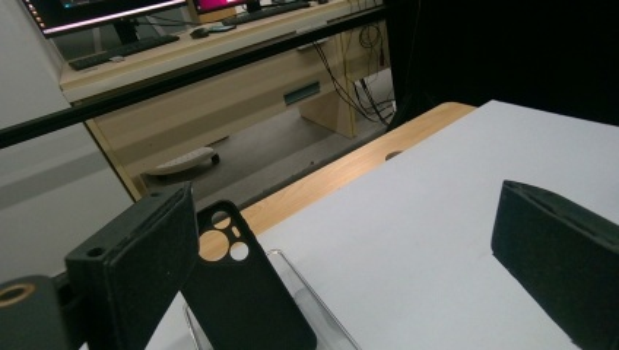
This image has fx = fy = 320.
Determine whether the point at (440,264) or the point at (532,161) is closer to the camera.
The point at (440,264)
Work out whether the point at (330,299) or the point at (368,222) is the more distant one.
The point at (368,222)
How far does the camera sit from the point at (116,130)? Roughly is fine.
1208 millimeters
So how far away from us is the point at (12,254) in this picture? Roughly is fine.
1147 millimeters
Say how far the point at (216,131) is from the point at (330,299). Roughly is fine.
1231 millimeters
